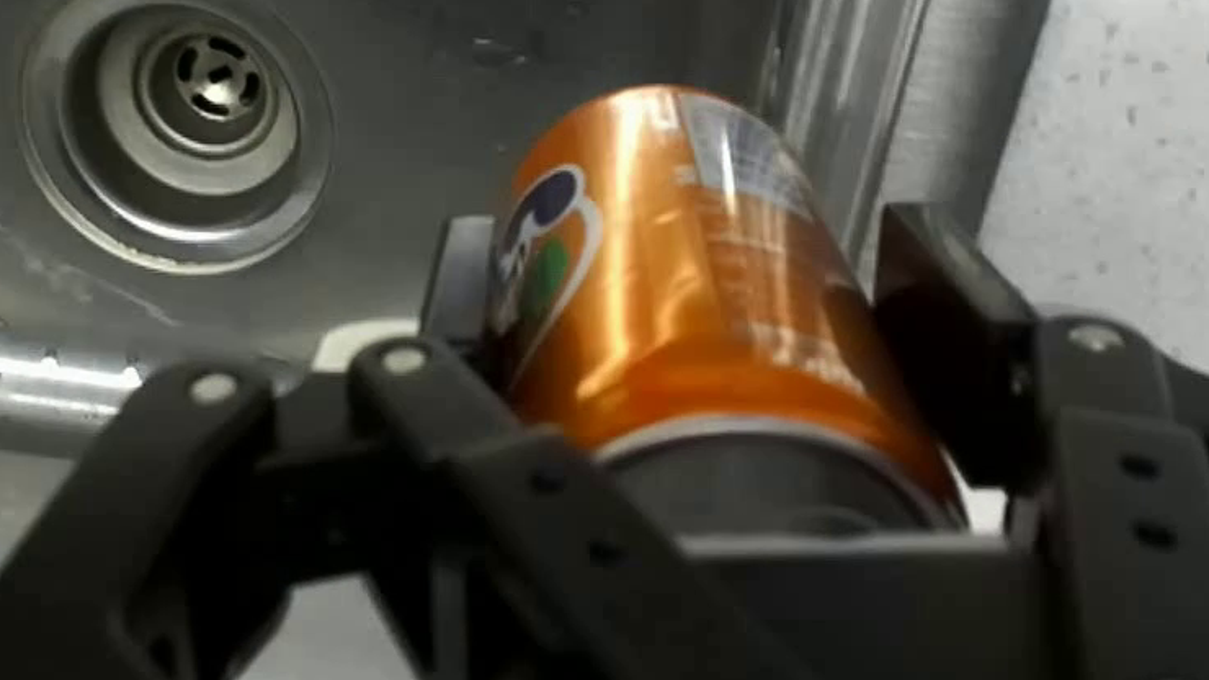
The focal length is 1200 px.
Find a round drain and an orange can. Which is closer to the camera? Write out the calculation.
Round drain: pixel (172, 85), depth ≈ 42.5 cm
Orange can: pixel (680, 314), depth ≈ 13.7 cm
Comparison: 13.7 < 42.5
Closer: orange can
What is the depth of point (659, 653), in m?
0.076
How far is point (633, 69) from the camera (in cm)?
38.0
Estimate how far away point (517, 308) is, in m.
0.157
